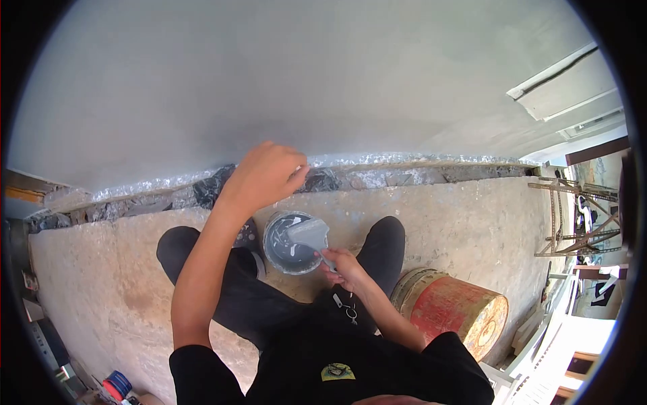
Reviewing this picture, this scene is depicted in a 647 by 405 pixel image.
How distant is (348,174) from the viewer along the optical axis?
3.117ft

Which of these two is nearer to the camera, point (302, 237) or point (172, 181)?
point (302, 237)

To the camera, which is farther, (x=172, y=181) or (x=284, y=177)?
(x=172, y=181)

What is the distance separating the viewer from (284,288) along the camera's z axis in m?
0.725

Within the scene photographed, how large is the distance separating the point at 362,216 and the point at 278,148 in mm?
618

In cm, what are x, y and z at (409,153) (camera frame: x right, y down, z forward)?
(41.2, -23.3, 88.3)

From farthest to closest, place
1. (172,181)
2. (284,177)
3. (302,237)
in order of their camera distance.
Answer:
(172,181), (302,237), (284,177)

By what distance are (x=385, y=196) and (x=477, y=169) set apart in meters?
0.906

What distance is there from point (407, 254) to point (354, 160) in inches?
18.55

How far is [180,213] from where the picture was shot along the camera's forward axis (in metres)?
0.694

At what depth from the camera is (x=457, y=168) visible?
109.9 centimetres

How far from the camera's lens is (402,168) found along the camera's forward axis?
100.4 cm

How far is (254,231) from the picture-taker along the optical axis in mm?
698

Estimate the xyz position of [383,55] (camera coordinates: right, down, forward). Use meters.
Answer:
(0.239, -0.562, 0.615)

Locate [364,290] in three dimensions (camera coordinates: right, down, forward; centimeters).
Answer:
(8.5, 17.4, 38.0)

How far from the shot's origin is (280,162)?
25.5 cm

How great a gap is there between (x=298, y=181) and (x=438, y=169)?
1064 mm

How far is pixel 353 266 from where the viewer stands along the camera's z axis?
0.388 metres

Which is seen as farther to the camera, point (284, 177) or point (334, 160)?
point (334, 160)

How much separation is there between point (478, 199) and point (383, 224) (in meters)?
0.773

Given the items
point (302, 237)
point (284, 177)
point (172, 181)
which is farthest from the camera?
point (172, 181)

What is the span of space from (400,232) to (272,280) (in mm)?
499

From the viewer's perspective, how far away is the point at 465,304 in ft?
1.471
